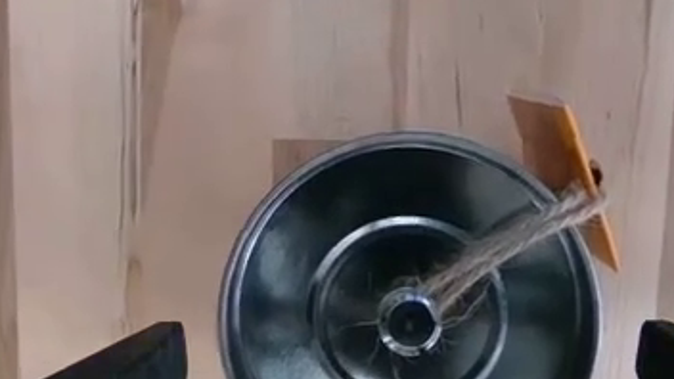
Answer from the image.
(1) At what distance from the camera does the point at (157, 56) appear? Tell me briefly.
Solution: It's 213 millimeters away.
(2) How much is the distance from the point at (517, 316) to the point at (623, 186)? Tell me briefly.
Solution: 104 millimeters or so.
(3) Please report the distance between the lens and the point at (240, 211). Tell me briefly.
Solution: 213 millimeters, roughly.
